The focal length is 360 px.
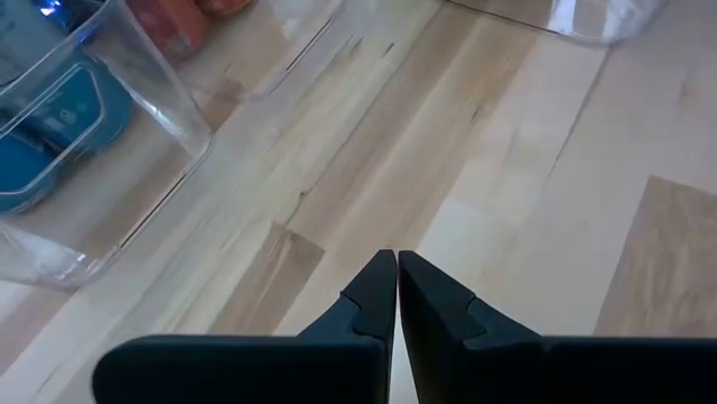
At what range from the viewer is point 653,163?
19.1 centimetres

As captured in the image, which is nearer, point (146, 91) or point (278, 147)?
point (278, 147)

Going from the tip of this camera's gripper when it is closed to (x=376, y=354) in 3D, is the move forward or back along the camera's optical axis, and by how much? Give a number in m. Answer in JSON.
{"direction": "back", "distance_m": 0.072}

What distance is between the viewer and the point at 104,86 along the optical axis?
0.268 metres

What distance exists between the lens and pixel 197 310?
0.673 ft

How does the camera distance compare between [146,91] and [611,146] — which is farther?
[146,91]

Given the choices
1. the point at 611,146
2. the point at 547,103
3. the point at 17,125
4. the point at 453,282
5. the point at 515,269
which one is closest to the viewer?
the point at 453,282

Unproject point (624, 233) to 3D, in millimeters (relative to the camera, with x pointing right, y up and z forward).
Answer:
(130, -14, 177)

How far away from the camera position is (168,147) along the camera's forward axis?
0.272m

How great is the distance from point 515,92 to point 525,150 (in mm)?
46

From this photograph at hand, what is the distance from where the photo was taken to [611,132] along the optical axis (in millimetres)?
204

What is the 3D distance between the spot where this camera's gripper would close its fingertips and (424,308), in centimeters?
3.5

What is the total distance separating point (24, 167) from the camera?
256 mm

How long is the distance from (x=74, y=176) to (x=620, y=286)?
367mm

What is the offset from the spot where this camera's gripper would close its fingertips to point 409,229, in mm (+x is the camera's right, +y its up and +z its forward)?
(16, 6, 92)

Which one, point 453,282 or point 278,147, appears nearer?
point 453,282

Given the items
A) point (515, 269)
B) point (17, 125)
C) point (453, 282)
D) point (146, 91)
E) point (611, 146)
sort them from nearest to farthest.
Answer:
point (453, 282) < point (515, 269) < point (611, 146) < point (17, 125) < point (146, 91)

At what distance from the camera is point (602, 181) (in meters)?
0.192

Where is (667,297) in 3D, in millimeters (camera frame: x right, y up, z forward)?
(137, -42, 161)

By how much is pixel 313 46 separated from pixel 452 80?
119 millimetres

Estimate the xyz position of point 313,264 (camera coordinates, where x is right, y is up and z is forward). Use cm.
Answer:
(-2.8, -3.3, 20.4)

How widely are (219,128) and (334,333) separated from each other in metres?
0.247

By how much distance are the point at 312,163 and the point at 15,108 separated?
19.9 cm

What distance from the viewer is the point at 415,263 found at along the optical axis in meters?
0.094

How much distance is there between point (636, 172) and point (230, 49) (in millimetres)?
311

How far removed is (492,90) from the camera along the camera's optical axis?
0.772 feet

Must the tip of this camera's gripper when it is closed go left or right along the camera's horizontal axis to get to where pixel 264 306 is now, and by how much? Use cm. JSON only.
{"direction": "left", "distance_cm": 6.3}
